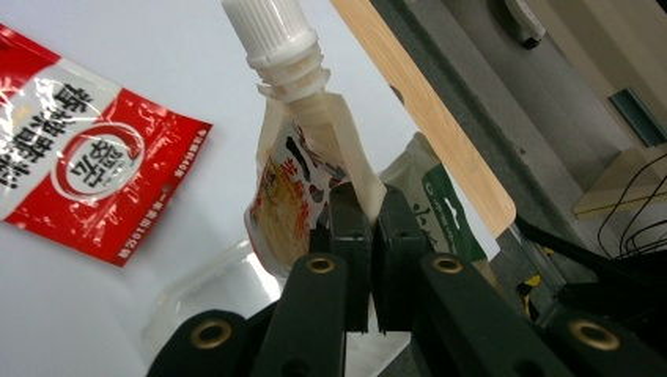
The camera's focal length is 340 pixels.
Along the optical axis, what's the offset from the spot at pixel (145, 329) to the spot at pixel (604, 223)?
roughly 110.2 cm
Is it the spot at pixel (430, 206) or the spot at pixel (598, 109) that's farther from the camera?
the spot at pixel (598, 109)
Can you tell how far the bag at (74, 157) is from the camera?
roughly 30.6 cm
Tell me the distance from the camera to the spot at pixel (510, 255).
roughly 126.2 cm
